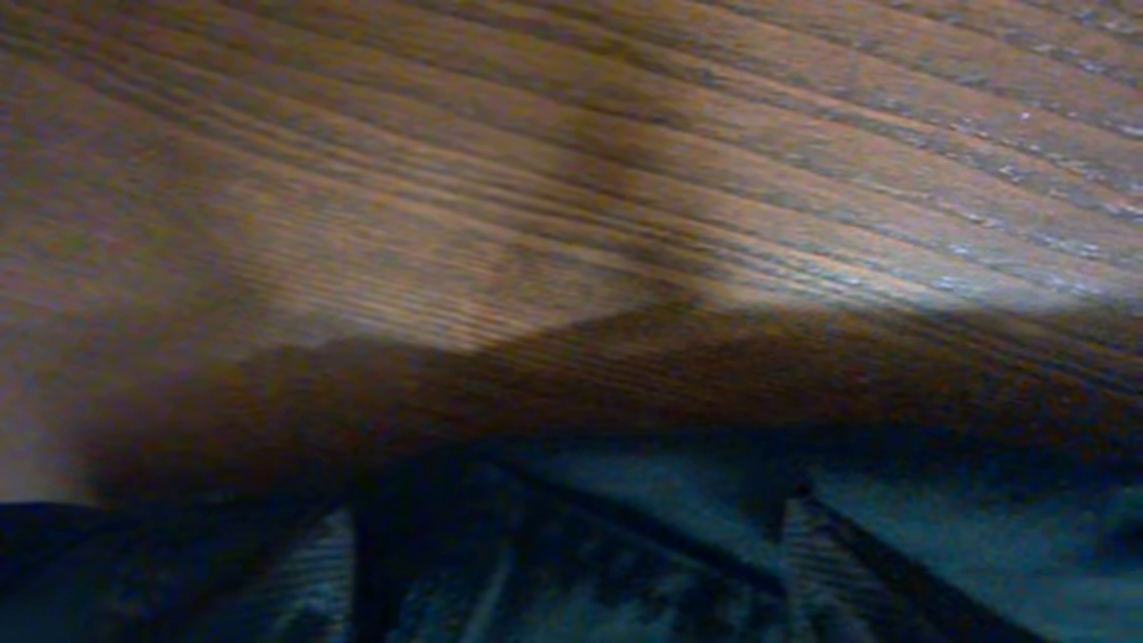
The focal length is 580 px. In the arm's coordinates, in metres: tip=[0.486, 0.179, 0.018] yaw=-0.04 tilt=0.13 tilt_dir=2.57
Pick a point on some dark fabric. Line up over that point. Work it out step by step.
Dark fabric: at (590, 554)
Going straight down, the gripper lands at: (568, 517)
Offset right in the picture: about 0.004 m
Offset up in the picture: about -0.005 m
Picture right, in the arm's axes = (cos(yaw), sin(yaw)) = (cos(-0.04), sin(-0.04)) = (0.999, -0.040)
Picture up, in the arm's axes = (-sin(yaw), cos(yaw)) = (0.040, 0.999)
Move = offset right * picture right + offset up * picture up = 0.004 * (0.999, -0.040) + (-0.005) * (0.040, 0.999) = (0.004, -0.005) m
New position = tip + move = (0.486, 0.179) + (0.004, -0.005) = (0.490, 0.174) m
Distance to move = sqrt(0.004^2 + (-0.005)^2) = 0.006 m
Lined up to begin with (within 0.02 m)? 0.006 < 0.02, so yes
